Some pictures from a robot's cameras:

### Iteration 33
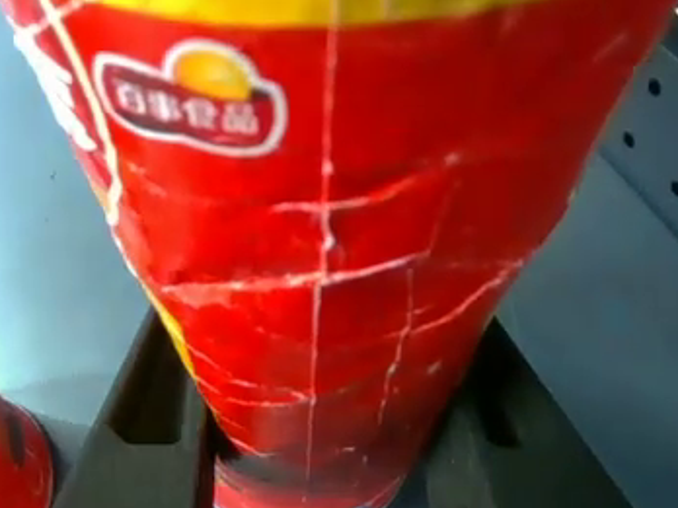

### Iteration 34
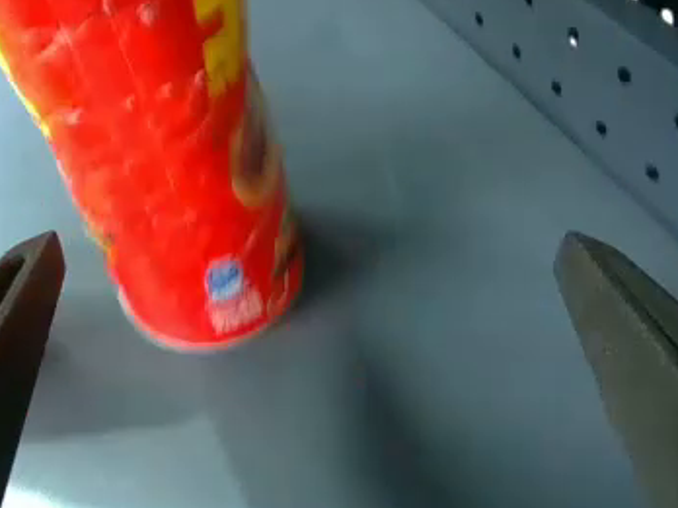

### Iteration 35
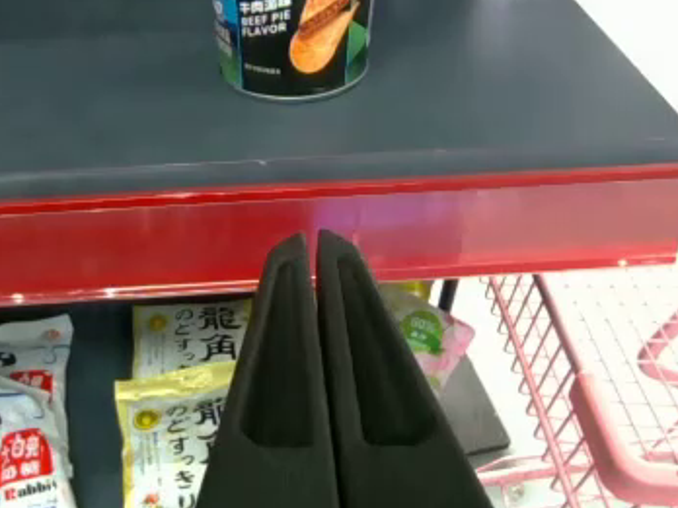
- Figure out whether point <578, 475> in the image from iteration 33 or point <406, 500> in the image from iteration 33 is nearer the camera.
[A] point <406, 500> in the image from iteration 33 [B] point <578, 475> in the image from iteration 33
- [B]
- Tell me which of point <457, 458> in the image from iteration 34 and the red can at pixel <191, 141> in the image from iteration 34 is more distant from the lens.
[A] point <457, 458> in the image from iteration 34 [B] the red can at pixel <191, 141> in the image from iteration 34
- [A]
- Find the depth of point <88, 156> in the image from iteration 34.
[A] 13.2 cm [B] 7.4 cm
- [A]
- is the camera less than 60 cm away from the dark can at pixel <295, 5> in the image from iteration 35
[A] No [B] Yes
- [B]
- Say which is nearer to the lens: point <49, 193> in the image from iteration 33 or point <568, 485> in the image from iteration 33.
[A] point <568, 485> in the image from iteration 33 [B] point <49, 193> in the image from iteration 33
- [A]
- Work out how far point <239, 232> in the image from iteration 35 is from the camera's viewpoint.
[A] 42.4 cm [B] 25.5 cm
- [B]
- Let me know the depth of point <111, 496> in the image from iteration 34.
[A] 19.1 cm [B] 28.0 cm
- [A]
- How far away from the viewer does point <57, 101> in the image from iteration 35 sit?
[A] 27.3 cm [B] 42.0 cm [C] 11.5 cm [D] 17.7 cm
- [A]
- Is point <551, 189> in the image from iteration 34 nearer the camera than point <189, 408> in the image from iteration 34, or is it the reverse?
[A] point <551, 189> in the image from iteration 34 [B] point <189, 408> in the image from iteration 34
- [B]
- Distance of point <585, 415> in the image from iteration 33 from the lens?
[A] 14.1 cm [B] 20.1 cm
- [B]
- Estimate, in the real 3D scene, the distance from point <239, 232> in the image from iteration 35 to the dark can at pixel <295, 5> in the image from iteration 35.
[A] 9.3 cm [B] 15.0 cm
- [A]
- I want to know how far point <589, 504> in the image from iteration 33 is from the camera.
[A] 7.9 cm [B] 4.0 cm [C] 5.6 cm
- [A]
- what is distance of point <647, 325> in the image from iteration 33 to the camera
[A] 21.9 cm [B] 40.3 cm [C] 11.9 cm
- [A]
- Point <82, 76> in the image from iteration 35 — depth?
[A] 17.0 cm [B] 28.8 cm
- [B]
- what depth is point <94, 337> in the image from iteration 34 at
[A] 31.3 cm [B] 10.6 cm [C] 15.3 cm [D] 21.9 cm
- [D]
